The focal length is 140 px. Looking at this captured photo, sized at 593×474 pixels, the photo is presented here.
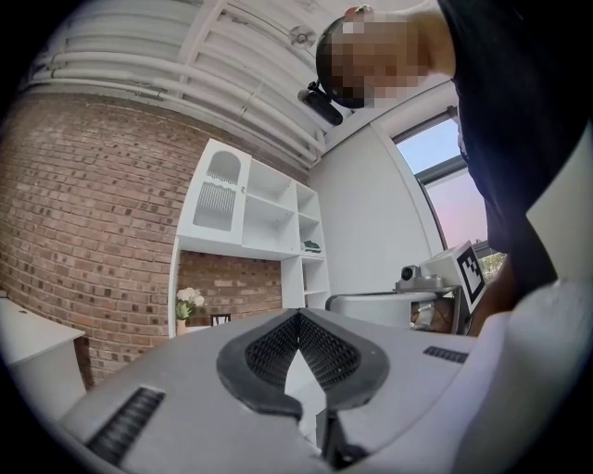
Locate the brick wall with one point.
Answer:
(84, 232)

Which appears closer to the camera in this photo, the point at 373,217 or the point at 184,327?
the point at 184,327

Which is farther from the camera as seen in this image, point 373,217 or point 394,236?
point 373,217

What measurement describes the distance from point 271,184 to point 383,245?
1141 mm

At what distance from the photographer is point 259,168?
1046mm

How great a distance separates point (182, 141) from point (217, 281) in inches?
49.24

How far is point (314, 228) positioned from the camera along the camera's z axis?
1306 millimetres

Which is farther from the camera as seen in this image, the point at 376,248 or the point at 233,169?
the point at 376,248

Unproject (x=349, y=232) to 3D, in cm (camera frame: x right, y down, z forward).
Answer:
(52.5, -3.0, 140.7)

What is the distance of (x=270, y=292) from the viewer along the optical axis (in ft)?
3.560

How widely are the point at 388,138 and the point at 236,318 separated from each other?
2.238 m

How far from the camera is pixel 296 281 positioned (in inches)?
37.75

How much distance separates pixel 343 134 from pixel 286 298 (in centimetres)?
202.9

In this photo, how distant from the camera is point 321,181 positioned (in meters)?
1.834

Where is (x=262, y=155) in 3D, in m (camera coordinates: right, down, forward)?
(-0.439, -0.965, 1.536)

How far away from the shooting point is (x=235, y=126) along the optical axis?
1.218m

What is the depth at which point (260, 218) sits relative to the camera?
1113 mm

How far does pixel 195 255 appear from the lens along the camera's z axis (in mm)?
791
